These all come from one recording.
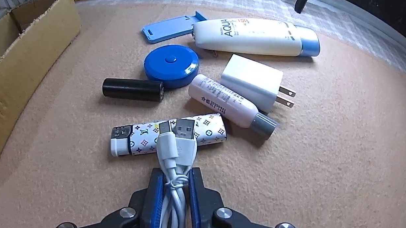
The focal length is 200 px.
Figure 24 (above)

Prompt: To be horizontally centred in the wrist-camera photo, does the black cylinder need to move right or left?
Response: Right

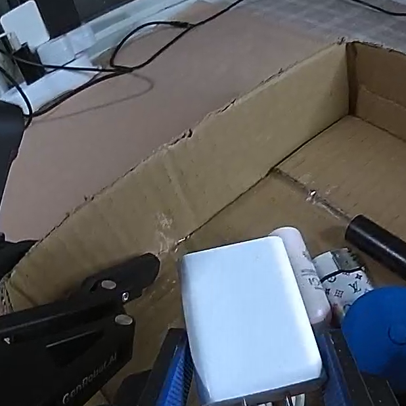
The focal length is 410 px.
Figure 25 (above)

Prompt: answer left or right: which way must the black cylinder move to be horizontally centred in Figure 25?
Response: Left

